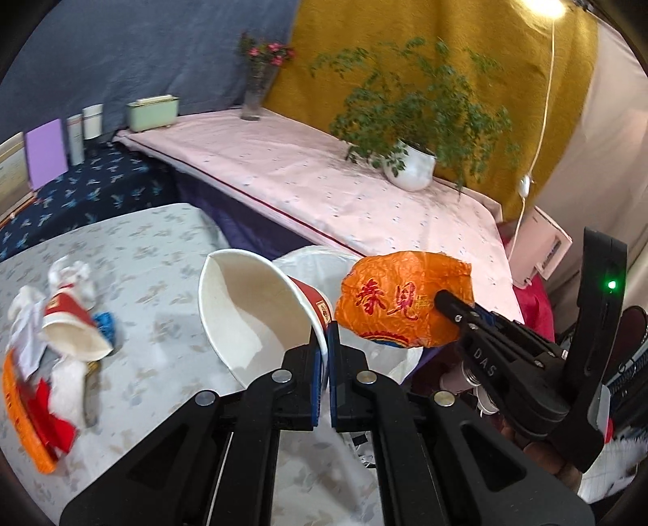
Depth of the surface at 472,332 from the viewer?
4.8 inches

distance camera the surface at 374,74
23.9 inches

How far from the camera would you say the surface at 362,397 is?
2.9 inches

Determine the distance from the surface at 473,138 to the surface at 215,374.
34.6 inches

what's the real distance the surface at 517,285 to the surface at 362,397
32.5 inches

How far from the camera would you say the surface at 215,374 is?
9.3 inches

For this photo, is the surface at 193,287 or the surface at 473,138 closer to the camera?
the surface at 193,287

